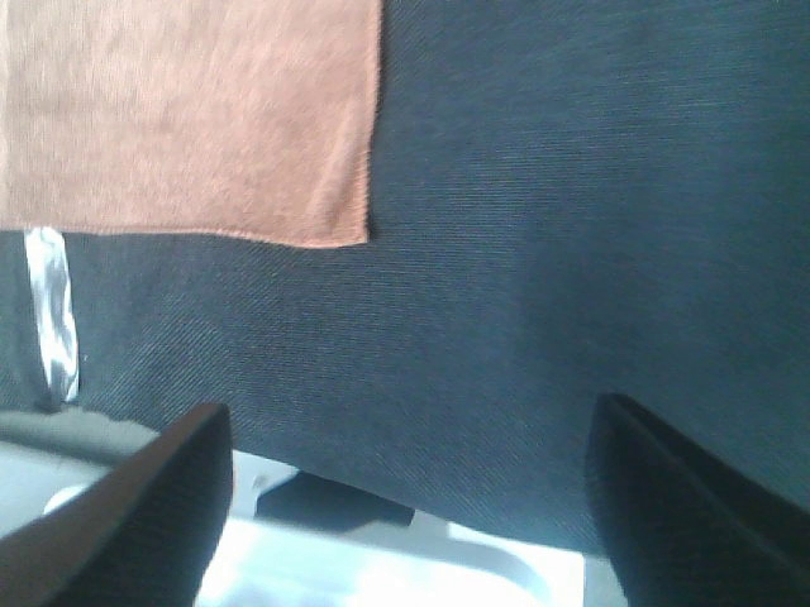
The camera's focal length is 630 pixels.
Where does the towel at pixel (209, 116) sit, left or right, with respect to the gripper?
Left, no doubt.

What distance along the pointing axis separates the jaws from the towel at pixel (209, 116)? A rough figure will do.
Around 0.19 m to go.

